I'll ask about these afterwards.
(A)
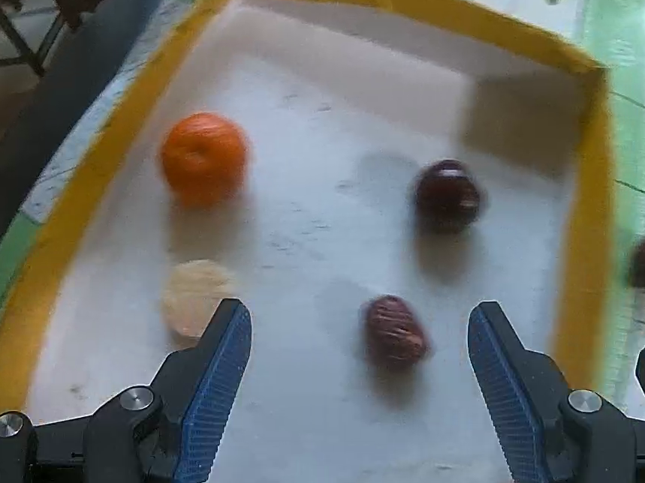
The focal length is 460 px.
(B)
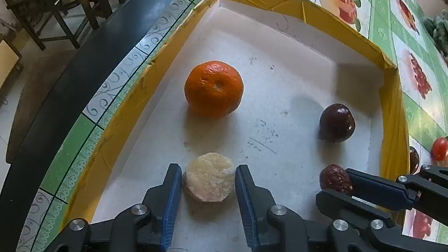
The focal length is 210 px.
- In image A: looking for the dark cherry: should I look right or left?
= right
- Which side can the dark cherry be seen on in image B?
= right
